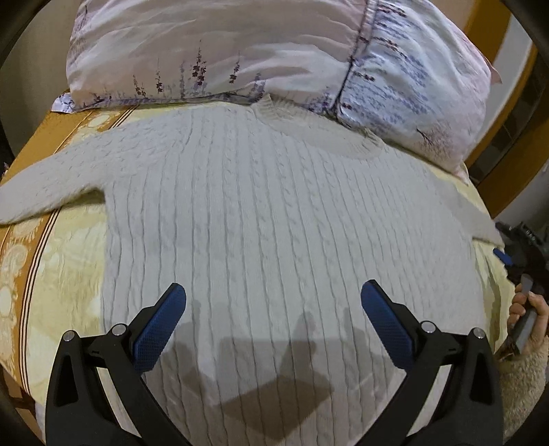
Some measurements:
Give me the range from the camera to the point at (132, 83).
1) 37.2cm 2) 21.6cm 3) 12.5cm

2)

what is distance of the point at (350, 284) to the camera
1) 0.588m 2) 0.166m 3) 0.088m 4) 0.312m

2)

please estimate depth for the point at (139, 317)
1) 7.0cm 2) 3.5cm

1)

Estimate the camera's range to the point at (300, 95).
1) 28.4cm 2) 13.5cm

1)

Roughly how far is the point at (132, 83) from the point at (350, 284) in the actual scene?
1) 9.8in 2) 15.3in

2)

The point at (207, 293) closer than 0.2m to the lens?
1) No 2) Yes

2)

